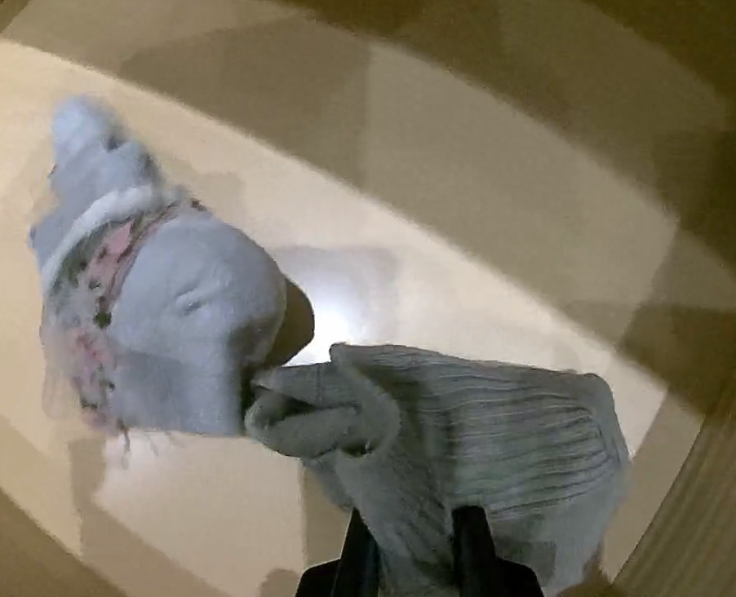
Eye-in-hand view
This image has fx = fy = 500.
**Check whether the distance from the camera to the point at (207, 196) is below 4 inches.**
No

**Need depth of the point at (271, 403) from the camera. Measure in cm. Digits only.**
13.1

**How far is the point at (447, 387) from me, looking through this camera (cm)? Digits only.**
12.7

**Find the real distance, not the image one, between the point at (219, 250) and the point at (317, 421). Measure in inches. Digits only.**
2.1

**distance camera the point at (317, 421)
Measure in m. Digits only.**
0.125

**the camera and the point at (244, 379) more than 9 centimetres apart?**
Yes

